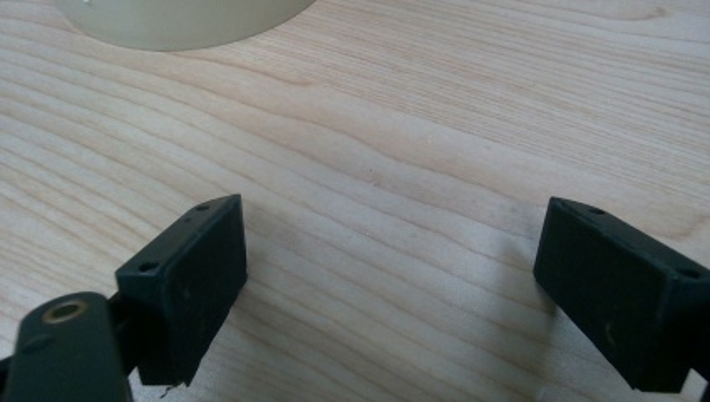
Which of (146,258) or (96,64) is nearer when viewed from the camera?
(146,258)

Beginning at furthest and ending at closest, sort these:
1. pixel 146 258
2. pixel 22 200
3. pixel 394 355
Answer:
pixel 22 200
pixel 394 355
pixel 146 258

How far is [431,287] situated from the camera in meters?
0.099

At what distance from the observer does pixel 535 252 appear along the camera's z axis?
104 mm

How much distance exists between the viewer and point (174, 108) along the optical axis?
0.128m

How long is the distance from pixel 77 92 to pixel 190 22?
4.8 cm

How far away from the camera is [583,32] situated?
14.5cm

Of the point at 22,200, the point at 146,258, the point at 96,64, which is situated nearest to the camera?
the point at 146,258

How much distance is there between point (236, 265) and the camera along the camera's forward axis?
8.6 centimetres

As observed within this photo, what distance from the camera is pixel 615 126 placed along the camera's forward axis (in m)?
0.123

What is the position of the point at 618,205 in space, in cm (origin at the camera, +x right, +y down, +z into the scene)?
(8.0, 0.1, 11.0)

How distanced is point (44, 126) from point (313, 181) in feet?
0.317

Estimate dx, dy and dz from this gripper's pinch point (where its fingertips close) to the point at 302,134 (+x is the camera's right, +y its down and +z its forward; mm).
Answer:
(-26, -29, 10)

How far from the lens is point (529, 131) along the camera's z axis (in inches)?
4.82

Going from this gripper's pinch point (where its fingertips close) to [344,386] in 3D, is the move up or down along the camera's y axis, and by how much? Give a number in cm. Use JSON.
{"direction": "down", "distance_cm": 3.8}

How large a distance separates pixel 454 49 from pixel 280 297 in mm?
112

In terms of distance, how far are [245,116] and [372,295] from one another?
0.246ft

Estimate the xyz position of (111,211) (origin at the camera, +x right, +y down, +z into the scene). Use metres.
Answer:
(-0.073, 0.003, 0.109)

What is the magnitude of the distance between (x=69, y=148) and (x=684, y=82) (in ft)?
0.711

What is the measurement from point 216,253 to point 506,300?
0.244 ft

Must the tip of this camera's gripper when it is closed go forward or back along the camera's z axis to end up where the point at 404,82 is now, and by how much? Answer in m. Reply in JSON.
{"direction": "forward", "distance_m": 0.021}

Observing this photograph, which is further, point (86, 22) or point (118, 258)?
point (86, 22)

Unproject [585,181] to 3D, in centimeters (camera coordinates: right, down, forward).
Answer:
(7.2, -0.6, 11.3)

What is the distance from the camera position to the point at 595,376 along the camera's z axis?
3.49 inches

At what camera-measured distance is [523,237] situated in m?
0.105

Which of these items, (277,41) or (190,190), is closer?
(190,190)

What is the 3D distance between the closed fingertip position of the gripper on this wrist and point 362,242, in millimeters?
11
